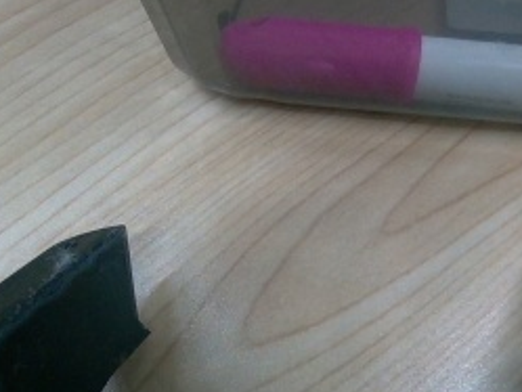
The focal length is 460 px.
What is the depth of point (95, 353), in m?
0.07
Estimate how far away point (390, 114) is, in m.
0.12
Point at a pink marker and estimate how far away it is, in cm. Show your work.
Position in the image: (294, 57)
Edges: (487, 110), (495, 43)
Size in the image = √((495 − 487)² + (110 − 43)²) = 67 px
True size ≈ 1.5 cm
Distance from the camera = focal length × true size ÷ size in the image = 460 × 1.5 ÷ 67 = 10.3 cm
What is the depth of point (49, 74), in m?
0.13
